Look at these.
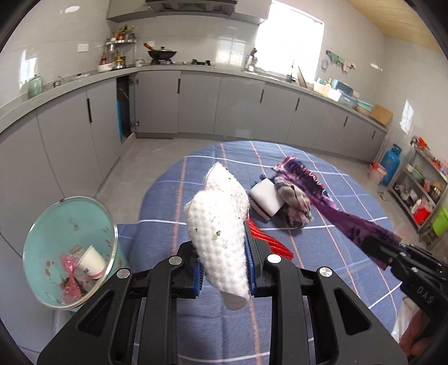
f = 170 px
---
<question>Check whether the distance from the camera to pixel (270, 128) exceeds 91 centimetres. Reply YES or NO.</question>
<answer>YES</answer>
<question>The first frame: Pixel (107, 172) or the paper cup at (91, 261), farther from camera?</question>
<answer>Pixel (107, 172)</answer>
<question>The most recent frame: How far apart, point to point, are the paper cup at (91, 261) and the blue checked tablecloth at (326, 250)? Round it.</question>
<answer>44 centimetres</answer>
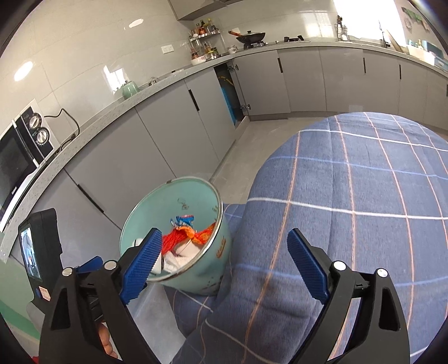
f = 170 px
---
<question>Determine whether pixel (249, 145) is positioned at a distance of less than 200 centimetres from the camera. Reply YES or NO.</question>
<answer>YES</answer>
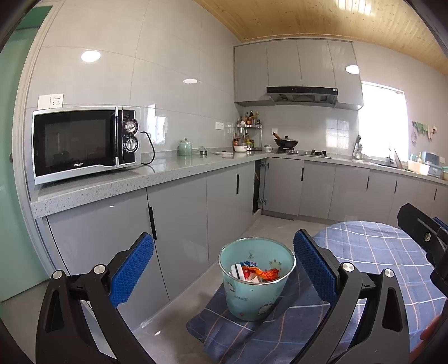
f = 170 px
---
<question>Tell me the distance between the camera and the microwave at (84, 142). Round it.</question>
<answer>47 centimetres</answer>
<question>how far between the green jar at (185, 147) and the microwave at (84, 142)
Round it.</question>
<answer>101 centimetres</answer>
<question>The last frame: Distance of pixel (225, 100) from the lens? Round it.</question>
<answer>209 centimetres</answer>
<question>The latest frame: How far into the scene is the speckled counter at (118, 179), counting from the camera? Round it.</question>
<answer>50 centimetres</answer>
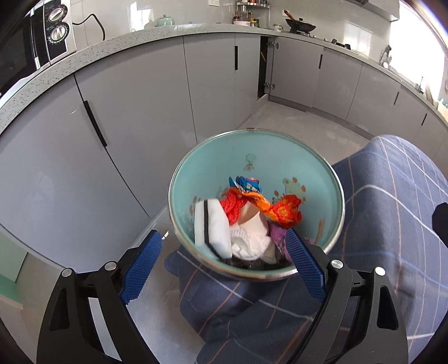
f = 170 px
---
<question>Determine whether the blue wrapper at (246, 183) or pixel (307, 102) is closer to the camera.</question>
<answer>The blue wrapper at (246, 183)</answer>
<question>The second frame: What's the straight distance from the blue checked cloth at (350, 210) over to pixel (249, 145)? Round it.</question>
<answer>136 centimetres</answer>
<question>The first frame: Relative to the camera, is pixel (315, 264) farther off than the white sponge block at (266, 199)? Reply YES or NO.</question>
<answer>NO</answer>
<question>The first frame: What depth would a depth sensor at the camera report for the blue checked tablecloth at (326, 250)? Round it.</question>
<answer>24 centimetres</answer>
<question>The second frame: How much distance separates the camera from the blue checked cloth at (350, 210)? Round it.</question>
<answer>17 centimetres</answer>
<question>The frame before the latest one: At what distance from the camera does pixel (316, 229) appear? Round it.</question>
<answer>172 centimetres</answer>
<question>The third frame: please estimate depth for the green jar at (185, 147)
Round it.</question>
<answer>145 centimetres</answer>
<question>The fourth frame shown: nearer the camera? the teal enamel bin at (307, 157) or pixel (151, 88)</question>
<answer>The teal enamel bin at (307, 157)</answer>
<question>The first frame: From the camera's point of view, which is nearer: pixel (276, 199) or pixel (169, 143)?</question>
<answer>Pixel (276, 199)</answer>
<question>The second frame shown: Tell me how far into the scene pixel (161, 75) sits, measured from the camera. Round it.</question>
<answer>133 centimetres</answer>
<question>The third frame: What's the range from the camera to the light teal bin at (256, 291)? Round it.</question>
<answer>36 centimetres</answer>
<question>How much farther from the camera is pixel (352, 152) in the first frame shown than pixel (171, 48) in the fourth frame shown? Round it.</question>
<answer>168 centimetres</answer>
